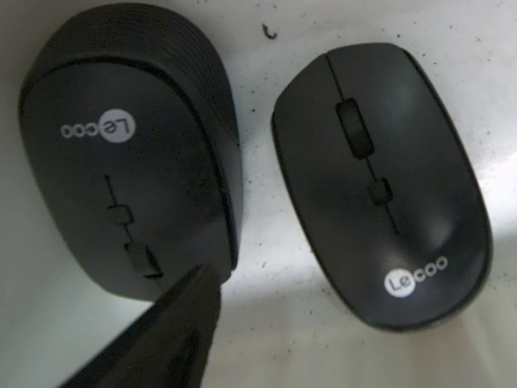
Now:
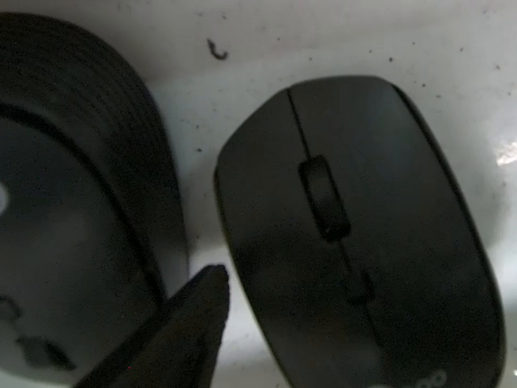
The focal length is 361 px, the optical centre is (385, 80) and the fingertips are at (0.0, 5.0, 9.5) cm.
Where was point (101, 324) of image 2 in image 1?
[188, 232]
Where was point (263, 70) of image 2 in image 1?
[303, 46]
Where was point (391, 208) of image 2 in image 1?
[402, 141]
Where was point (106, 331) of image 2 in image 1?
[190, 240]
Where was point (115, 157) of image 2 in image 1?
[204, 102]
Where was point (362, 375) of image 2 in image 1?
[384, 260]
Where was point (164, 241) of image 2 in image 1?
[230, 176]
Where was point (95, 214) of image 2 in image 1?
[192, 141]
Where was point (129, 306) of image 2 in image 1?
[209, 216]
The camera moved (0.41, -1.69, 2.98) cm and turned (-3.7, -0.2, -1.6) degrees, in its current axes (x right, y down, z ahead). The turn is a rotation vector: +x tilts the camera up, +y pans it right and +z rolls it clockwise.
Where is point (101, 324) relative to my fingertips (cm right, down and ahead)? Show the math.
Same point in image 1: (188, 232)
Lens distortion: small
Corrected for the turn = (188, 232) rotated by (3.7, 0.2, 1.6) degrees = (191, 200)
Shift in y = 200 − 324 = -124 px
Pixels from centre = 200 − 80 = 120 px
Depth = (focal length × move down − pixels from centre × move ahead) ÷ shift = (361 × (-1.69) − 120 × 2.98) ÷ (-124) = (-610.09 − 357.6) ÷ (-124) = -967.69 ÷ (-124) = 7.8 cm
Right of the camera ≈ -6.1 cm
Down from the camera ≈ 5.0 cm
From the fingertips = (right, down, depth) − fingertips = (-6.1, 5.0, 7.8) − (0.0, 5.0, 9.5) = (-6.1, 0.0, -1.7) cm
Between the fingers? no
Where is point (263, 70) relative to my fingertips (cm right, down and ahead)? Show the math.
Same point in image 1: (303, 46)
Lens distortion: small
Corrected for the turn = (303, 46) rotated by (3.7, 0.2, 1.6) degrees = (305, 20)
Shift in y = 20 − 70 = -50 px
Pixels from centre = 20 − 80 = -60 px
Depth = (focal length × move down − pixels from centre × move ahead) ÷ shift = (361 × (-1.69) − (-60) × 2.98) ÷ (-50) = (-610.09 − (-178.8)) ÷ (-50) = -431.29 ÷ (-50) = 8.6 cm
Right of the camera = (x − centre x) × depth ÷ focal length = (263 − 385) × 8.6 ÷ 361 = -2.9 cm
Down from the camera = (y − centre y) × depth ÷ focal length = (70 − 80) × 8.6 ÷ 361 = -0.2 cm
From the fingertips = (right, down, depth) − fingertips = (-2.9, -0.2, 8.6) − (0.0, 5.0, 9.5) = (-2.9, -5.2, -0.9) cm
Between the fingers? no
